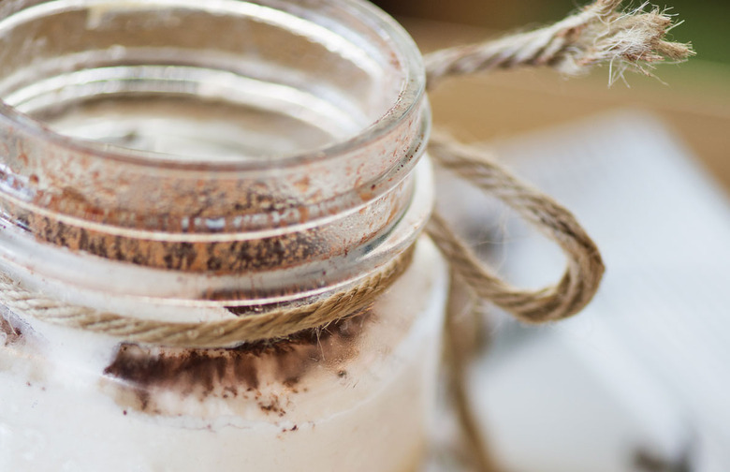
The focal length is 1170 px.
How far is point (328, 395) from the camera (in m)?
0.15
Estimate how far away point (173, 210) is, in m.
0.14
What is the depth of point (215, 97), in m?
0.21
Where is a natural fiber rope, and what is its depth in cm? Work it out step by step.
Pixel: (539, 217)
Edge pixels: (430, 140), (578, 309)
Span in the image = √((578 − 430)² + (309 − 140)²) = 225 px
True span ≈ 3.4 cm
Depth = focal length × true span ÷ span in the image = 1170 × 3.4 ÷ 225 = 17.7 cm
